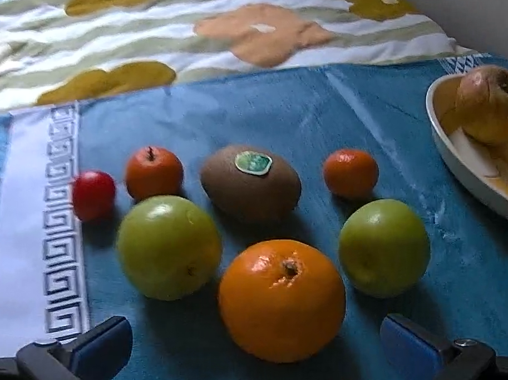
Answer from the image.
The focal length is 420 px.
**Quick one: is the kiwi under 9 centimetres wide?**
Yes

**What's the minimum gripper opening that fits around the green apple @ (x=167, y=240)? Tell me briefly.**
Looks like 5.3 centimetres.

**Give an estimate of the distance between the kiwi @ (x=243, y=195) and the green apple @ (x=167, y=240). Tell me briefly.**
Around 6.1 centimetres, point to point.

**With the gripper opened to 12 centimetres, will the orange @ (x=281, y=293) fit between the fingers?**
Yes

